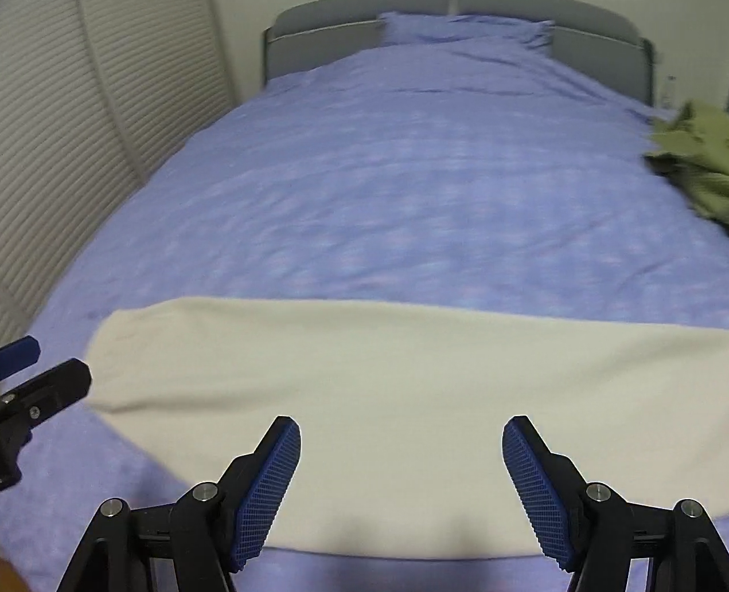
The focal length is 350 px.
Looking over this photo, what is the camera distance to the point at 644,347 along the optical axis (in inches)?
11.95

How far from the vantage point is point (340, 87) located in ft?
3.48

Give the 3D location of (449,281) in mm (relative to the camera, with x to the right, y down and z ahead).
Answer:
(99, -18, 405)

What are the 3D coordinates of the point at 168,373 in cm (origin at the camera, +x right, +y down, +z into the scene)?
(-24.4, 9.0, 38.0)

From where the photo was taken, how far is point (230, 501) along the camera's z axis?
0.231ft

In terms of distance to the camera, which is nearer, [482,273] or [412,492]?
[412,492]

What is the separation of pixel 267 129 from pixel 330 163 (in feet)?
1.30

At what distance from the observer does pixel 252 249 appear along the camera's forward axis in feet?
1.66

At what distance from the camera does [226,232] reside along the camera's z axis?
0.55m

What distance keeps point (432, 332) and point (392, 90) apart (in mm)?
936

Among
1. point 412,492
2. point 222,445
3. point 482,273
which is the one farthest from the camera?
point 482,273

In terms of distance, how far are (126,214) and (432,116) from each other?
81.0 cm

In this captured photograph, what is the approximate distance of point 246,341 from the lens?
1.279 ft

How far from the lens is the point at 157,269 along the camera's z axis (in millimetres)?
533

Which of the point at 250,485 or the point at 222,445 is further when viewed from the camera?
the point at 222,445

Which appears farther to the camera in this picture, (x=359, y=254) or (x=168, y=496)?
(x=359, y=254)

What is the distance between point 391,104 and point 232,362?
0.82 metres

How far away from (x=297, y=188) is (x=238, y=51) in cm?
186.9

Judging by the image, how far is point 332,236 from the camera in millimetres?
489

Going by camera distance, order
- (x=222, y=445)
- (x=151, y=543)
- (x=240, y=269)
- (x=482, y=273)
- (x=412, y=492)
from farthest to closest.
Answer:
(x=240, y=269) > (x=482, y=273) > (x=222, y=445) > (x=412, y=492) > (x=151, y=543)

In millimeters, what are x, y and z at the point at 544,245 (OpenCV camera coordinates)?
(239, -72, 428)

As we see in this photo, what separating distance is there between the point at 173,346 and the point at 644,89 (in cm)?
187.2

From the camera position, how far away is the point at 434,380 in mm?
326
